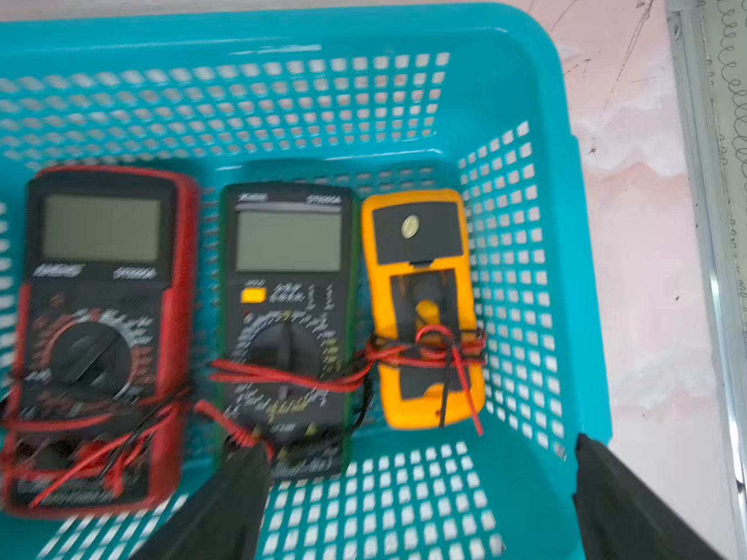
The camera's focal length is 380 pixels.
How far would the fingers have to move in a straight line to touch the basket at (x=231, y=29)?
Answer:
about 171 millimeters
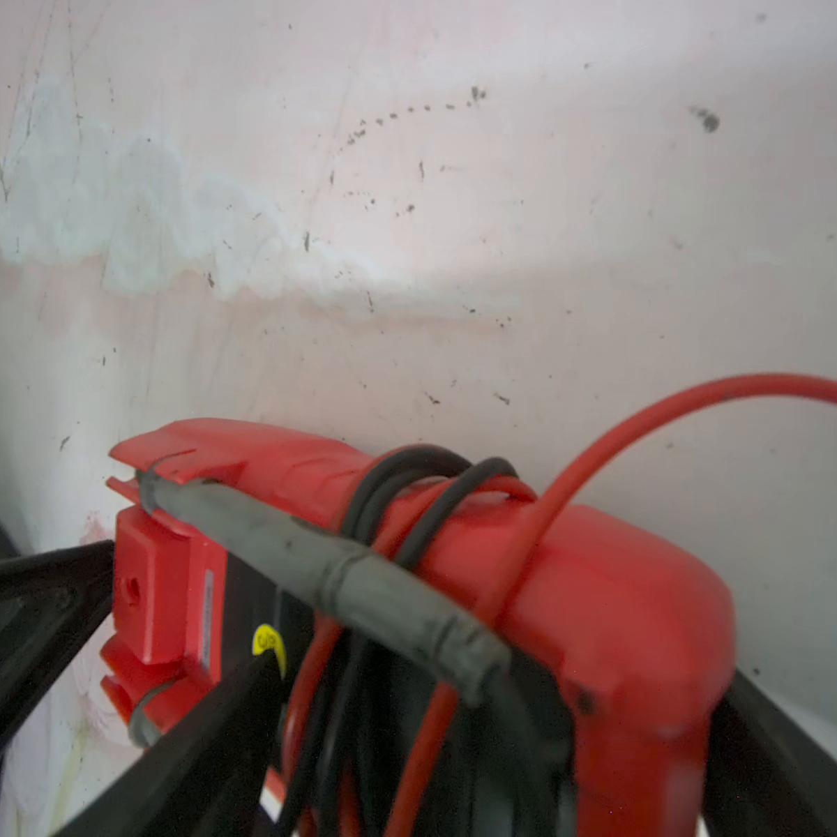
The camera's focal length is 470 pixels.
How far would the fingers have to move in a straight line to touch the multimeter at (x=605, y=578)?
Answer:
about 47 millimeters
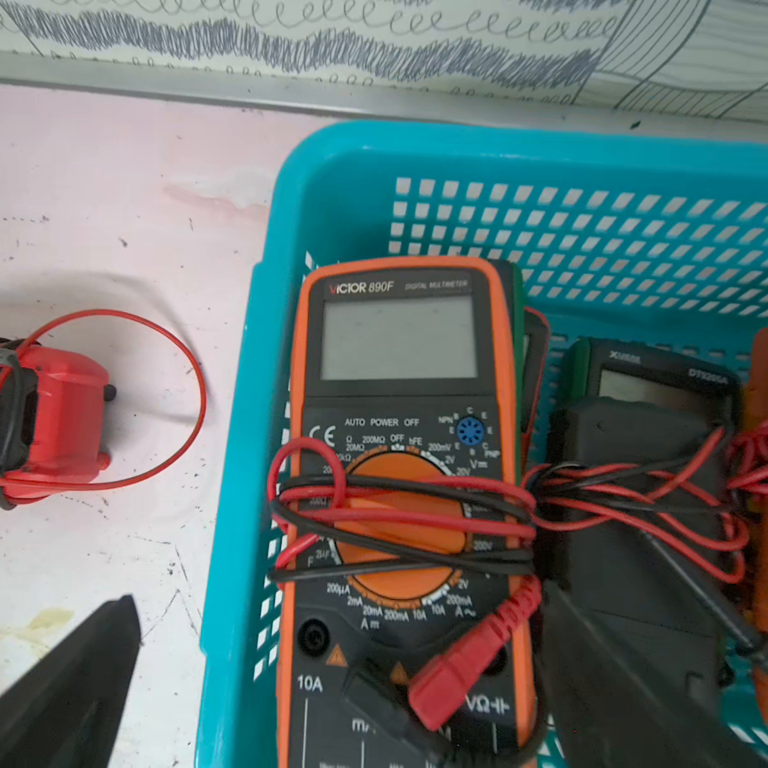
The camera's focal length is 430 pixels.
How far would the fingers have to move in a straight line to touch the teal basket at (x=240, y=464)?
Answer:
about 81 millimeters
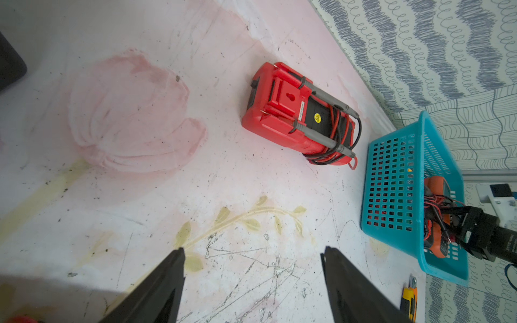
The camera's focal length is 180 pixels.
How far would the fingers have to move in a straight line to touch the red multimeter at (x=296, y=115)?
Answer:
about 172 millimeters
